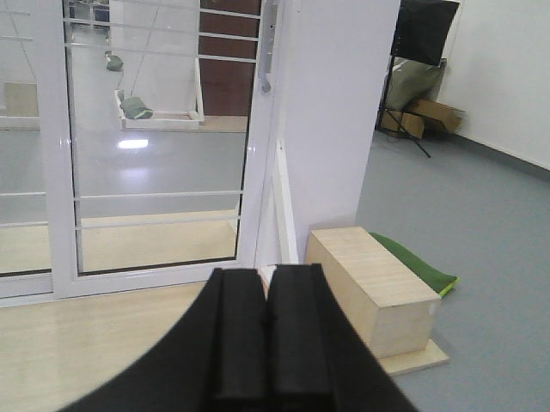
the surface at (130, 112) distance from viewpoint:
133 cm
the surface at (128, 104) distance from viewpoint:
132 cm
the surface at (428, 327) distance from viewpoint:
138 cm
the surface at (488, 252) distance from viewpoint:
216 cm
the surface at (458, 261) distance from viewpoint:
204 cm
